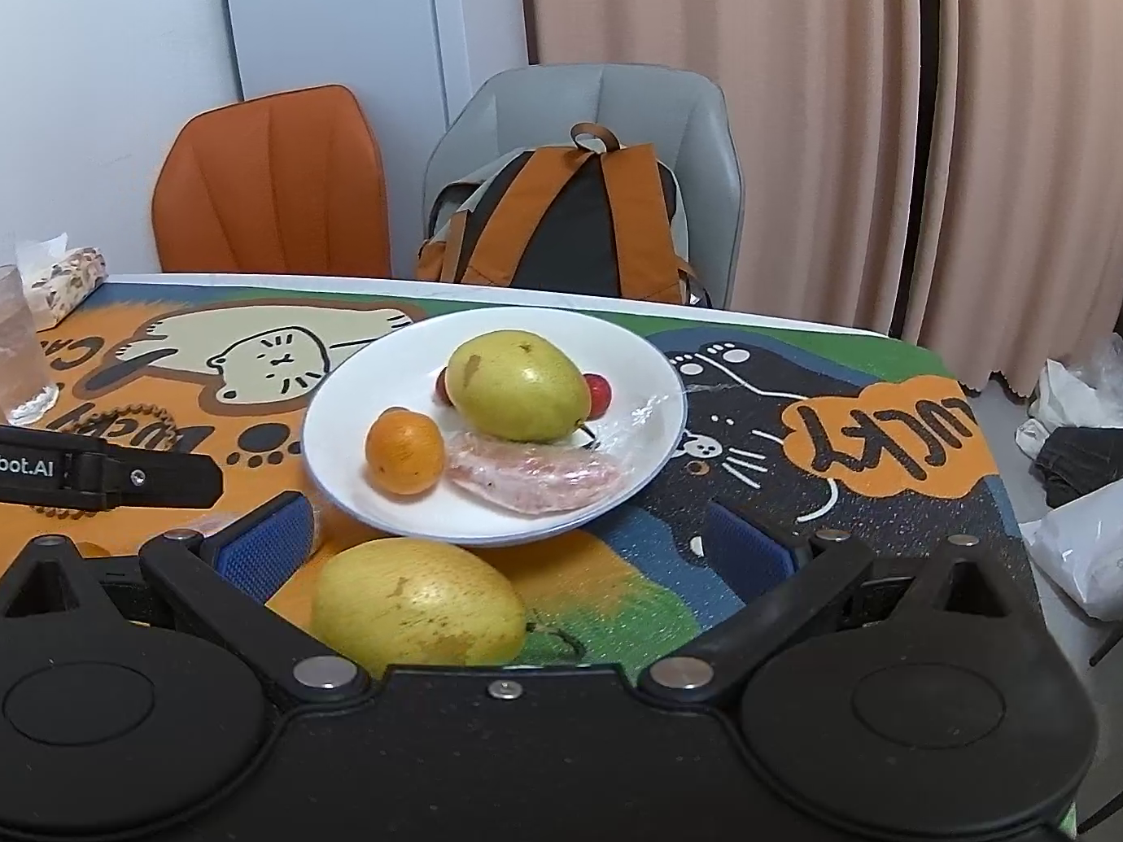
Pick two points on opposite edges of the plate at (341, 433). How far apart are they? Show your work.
Actual span ≈ 19.9 cm
Edges: (302, 451), (686, 403)
Span in pixels = sqrt((686 - 302)^2 + (451 - 403)^2) = 387 px
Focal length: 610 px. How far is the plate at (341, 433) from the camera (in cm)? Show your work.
Depth = focal length * actual span / span in pixels = 610 * 19.9 / 387 = 31.4 cm
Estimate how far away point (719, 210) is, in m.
0.700
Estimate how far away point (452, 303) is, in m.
0.519
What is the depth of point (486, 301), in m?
0.518
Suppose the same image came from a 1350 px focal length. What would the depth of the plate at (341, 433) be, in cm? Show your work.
Depth = focal length * actual span / span in pixels = 1350 * 19.9 / 387 = 69.4 cm
